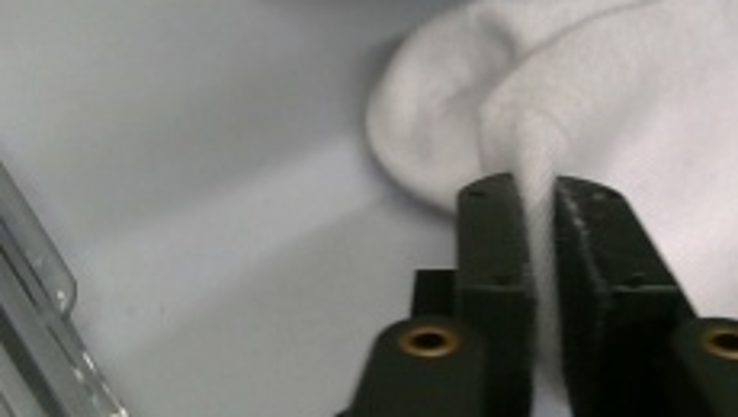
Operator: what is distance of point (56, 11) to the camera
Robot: about 0.142m
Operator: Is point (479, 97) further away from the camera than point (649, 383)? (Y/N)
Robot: Y
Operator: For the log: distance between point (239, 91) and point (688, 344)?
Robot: about 0.099m
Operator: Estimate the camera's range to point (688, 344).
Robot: about 0.067m
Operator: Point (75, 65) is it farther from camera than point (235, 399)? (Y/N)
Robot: Y
